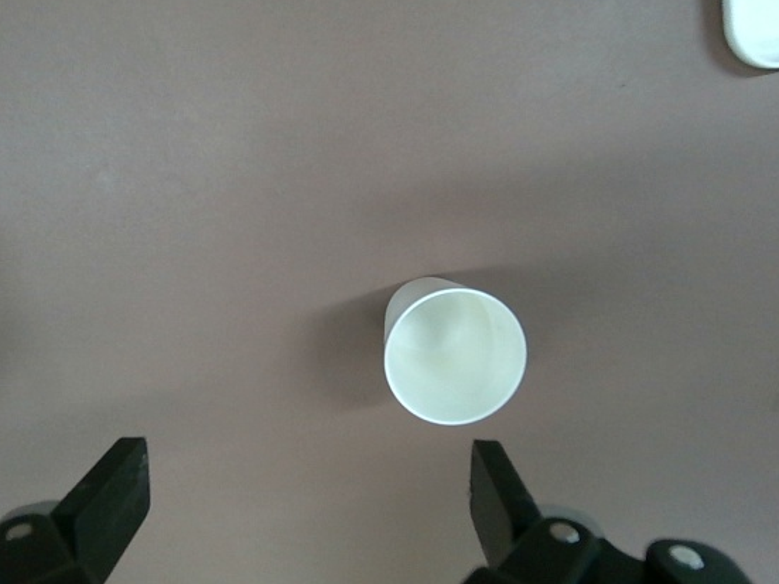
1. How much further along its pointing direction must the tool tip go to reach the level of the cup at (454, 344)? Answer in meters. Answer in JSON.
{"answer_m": 0.212}
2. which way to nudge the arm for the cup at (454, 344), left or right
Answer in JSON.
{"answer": "right"}
